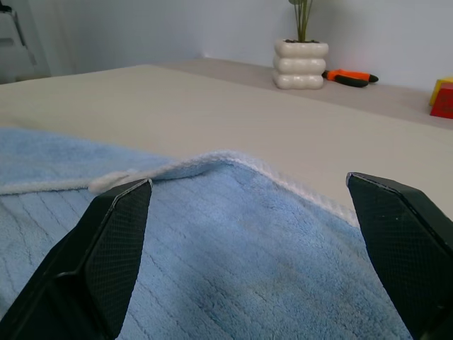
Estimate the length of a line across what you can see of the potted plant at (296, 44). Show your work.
Real size ≈ 9.3 cm
Endpoints: (275, 44), (326, 44)
Size in the image = 326 − 275 = 51 px
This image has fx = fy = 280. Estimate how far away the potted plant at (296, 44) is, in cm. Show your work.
Depth = focal length × real size / size in the image = 280 × 9.3 / 51 = 51.1 cm
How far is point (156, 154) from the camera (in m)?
0.271
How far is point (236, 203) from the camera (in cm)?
20.0
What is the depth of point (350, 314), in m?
0.124
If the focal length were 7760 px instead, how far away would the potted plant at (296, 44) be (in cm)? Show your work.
Depth = focal length × real size / size in the image = 7760 × 9.3 / 51 = 1415.1 cm
